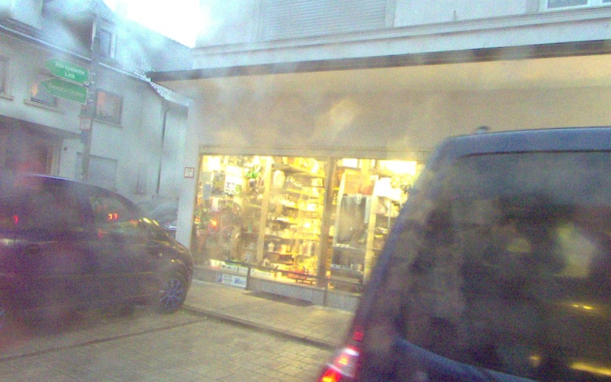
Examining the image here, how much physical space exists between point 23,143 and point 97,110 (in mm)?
12387

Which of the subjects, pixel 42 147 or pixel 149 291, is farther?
pixel 42 147

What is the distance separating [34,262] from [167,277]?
2.07m

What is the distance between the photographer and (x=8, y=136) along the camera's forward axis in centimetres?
1730

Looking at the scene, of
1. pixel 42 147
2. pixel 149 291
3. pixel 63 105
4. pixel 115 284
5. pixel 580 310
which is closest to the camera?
pixel 580 310

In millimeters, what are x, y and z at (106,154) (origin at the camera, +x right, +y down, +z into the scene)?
(-8590, -1481, 20661)

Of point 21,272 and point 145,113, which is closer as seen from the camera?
point 21,272

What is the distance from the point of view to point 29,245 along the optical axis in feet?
14.5

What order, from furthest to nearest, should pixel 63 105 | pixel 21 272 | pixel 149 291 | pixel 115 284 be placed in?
pixel 63 105, pixel 149 291, pixel 115 284, pixel 21 272

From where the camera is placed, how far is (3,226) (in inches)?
166

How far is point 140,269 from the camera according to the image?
5720 mm

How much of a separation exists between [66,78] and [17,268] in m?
4.03

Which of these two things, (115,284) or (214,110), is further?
(214,110)

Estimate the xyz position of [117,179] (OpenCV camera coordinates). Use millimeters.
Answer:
(-8330, -457, 21114)

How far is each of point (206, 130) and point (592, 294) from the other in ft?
28.5

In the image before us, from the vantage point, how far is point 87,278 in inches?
195

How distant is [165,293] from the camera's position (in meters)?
6.25

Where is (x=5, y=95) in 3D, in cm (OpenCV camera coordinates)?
(-1075, -329, 1717)

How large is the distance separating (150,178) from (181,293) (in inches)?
625

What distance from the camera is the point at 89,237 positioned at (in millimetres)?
5076

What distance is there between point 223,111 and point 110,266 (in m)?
4.84

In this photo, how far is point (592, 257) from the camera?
1.50 meters

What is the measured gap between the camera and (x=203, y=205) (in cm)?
976
